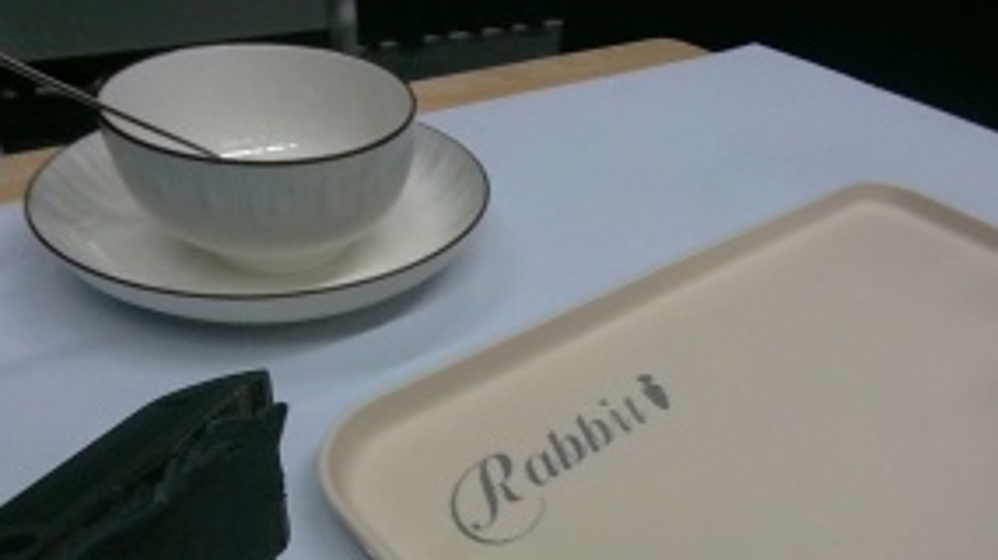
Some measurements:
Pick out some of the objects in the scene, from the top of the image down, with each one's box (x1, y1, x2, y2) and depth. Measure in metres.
white bowl: [98, 46, 417, 273]; 0.335 m
white saucer: [25, 126, 490, 326]; 0.308 m

